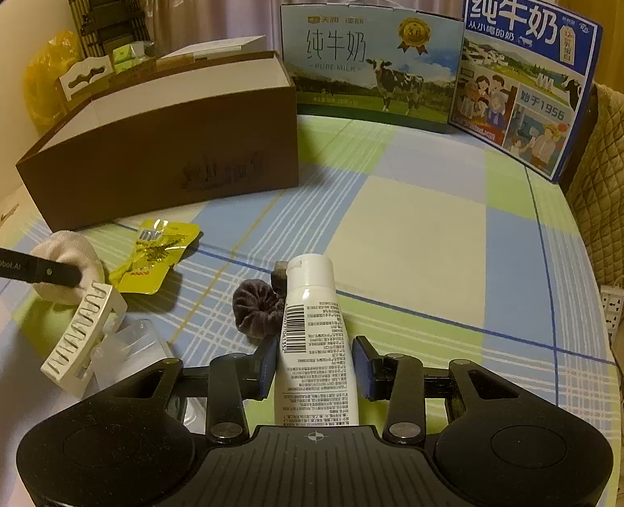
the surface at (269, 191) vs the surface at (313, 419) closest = surface at (313, 419)
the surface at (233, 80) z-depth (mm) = 433
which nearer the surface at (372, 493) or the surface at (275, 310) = surface at (372, 493)
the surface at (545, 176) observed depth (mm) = 362
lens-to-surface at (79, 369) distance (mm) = 150
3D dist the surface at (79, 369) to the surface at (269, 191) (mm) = 257
